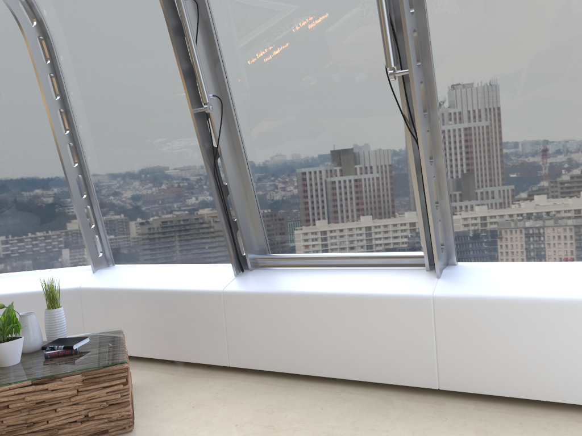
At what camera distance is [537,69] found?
2825 mm

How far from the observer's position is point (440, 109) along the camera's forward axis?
313 cm

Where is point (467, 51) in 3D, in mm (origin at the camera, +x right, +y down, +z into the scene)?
(1031, -971, 2943)

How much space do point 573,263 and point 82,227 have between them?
3.92m

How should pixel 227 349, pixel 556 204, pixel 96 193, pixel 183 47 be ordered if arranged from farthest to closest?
pixel 96 193 > pixel 227 349 > pixel 183 47 > pixel 556 204

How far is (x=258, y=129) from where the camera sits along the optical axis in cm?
372

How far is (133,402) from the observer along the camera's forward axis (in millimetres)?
3083

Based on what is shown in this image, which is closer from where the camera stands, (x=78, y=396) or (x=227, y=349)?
(x=78, y=396)

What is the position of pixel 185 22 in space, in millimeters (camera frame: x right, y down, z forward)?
(-693, -1286, 3311)

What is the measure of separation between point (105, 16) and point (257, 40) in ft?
4.35

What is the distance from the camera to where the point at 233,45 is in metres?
3.56

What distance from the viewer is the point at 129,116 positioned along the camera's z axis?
4196 millimetres

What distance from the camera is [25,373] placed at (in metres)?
2.84

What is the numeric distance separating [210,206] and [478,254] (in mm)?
2116

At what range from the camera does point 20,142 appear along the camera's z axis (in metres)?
4.53

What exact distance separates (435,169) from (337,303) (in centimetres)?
107

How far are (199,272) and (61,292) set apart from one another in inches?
52.4

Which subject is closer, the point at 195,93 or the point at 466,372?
the point at 466,372

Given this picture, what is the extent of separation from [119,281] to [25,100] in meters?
1.79

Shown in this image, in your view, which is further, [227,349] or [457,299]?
[227,349]

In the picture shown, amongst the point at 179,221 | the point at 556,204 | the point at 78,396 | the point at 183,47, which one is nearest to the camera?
the point at 78,396

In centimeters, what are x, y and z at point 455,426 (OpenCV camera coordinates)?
(88, 112, 270)

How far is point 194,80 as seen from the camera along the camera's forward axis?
3556 mm
